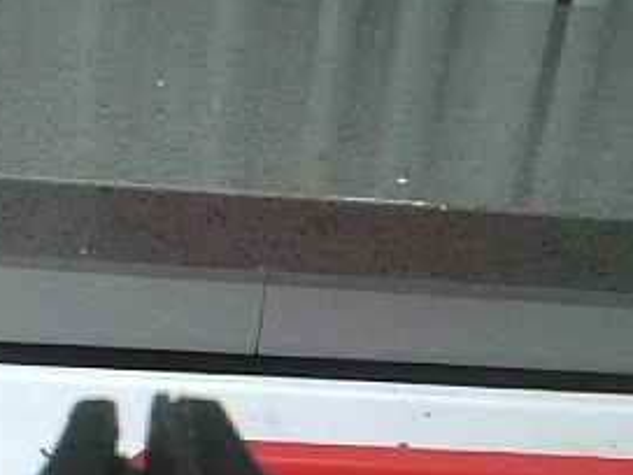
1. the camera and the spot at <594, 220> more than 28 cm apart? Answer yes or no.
Yes.
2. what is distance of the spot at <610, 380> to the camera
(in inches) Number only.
24.1
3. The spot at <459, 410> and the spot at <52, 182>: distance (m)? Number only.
0.223
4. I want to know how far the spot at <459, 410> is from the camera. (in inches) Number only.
22.2
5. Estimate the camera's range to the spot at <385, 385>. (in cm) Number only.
57.5
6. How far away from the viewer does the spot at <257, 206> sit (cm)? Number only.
52.4
